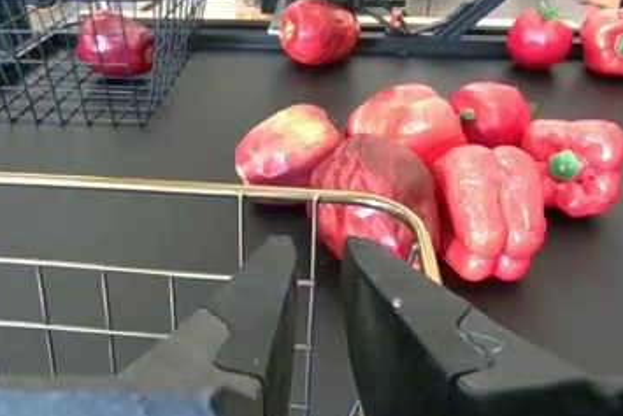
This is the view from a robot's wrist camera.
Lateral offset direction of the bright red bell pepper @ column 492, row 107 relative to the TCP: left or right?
Right.
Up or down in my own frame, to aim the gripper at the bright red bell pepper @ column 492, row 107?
Down.
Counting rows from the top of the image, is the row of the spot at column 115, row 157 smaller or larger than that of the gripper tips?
Smaller.
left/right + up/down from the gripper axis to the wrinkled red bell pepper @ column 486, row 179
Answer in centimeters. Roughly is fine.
Right: 12 centimeters / down: 7 centimeters.
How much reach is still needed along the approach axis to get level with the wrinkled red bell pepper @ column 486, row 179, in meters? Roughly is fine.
0.21 meters.
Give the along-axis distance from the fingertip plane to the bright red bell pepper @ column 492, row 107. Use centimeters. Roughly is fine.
29 centimeters.
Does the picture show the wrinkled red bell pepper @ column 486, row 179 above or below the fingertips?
Above.
